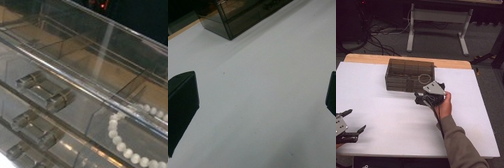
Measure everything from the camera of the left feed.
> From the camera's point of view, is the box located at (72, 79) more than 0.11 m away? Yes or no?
Yes.
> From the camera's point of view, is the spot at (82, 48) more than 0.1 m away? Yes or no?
Yes.
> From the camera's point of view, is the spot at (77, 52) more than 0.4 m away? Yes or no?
No.
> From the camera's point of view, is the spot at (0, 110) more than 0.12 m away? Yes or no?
Yes.
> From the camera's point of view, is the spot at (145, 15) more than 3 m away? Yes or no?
No.
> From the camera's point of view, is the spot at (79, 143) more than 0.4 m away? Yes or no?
No.
